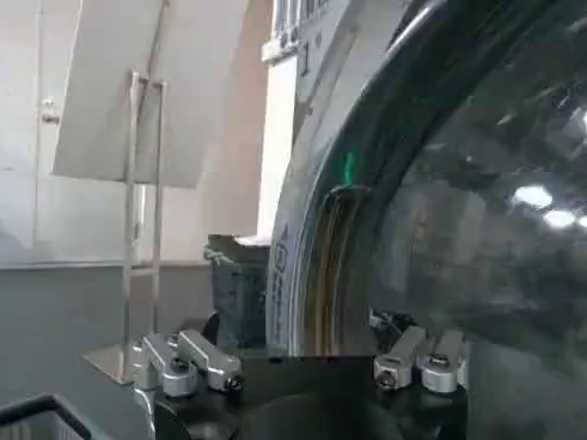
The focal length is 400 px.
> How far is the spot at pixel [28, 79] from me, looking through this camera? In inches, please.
Its depth is about 106.7 in.
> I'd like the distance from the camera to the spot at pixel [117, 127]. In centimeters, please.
Its depth is about 136.0 cm.
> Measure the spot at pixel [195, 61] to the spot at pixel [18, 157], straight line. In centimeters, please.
Roughly 195.9 cm.
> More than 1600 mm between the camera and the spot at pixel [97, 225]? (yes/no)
Yes.
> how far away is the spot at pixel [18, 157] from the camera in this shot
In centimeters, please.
269.4 cm, roughly.
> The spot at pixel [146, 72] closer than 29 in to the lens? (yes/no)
No.
